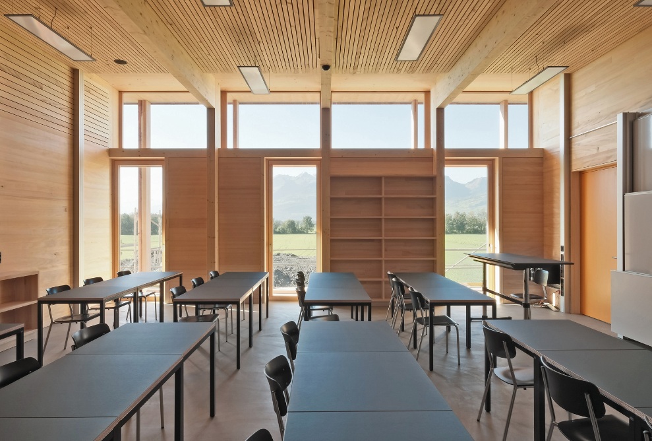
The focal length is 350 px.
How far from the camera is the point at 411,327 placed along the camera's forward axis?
5723mm

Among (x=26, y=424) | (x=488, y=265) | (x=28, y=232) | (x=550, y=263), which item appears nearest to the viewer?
(x=26, y=424)

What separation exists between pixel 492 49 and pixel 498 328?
398cm

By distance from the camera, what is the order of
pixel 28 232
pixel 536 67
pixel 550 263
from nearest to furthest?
pixel 550 263 < pixel 28 232 < pixel 536 67

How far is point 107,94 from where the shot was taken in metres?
7.48

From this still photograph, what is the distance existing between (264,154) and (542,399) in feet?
21.7

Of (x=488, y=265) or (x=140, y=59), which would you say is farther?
(x=488, y=265)

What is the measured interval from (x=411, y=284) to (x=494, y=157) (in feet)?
13.8

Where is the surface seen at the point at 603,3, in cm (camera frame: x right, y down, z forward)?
(361, -282, 456)

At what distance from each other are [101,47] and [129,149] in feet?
7.73

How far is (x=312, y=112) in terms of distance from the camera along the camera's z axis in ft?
26.5

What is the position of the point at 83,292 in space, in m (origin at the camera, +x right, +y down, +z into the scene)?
(-3.12, 0.92, 4.50)

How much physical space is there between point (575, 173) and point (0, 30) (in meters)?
9.89

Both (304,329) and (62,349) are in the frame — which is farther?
(62,349)

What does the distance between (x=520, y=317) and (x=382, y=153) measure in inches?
165

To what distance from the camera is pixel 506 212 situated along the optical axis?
7617 mm

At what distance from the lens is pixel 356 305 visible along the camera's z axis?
414 centimetres

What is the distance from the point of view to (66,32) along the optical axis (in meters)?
5.33

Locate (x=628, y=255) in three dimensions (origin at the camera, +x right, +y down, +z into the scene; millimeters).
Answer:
(4197, 480, 4859)

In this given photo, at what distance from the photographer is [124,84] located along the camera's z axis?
745 centimetres

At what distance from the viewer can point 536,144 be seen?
773cm

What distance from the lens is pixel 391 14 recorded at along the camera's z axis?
193 inches

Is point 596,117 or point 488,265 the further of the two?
point 488,265
